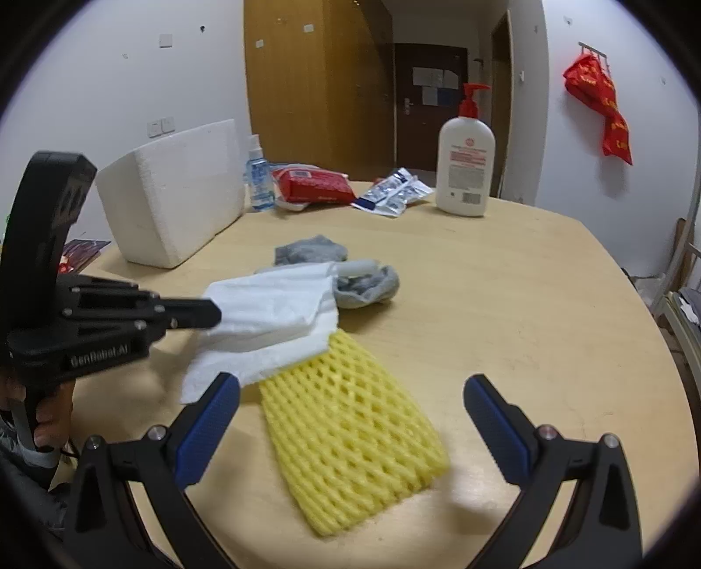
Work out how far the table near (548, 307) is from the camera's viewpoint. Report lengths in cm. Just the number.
20
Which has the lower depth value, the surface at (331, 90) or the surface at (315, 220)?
surface at (315, 220)
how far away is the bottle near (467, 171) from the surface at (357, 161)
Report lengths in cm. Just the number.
199
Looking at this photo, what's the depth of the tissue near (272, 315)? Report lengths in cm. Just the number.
17
